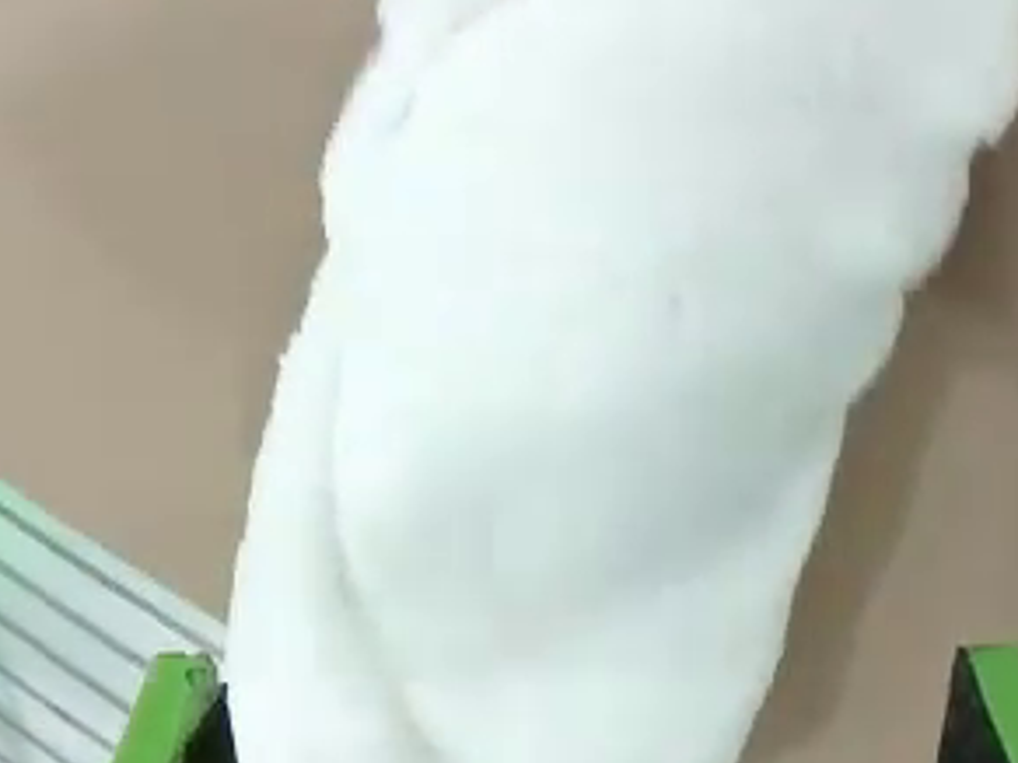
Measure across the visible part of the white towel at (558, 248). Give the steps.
Real span ~ 7.4 cm
Opposite edges: (320, 182), (893, 341)
Span in the image = sqrt((893 - 320)**2 + (341 - 182)**2) = 595 px
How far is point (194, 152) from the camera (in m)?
0.25
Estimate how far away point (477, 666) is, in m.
0.15
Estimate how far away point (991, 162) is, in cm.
18.7
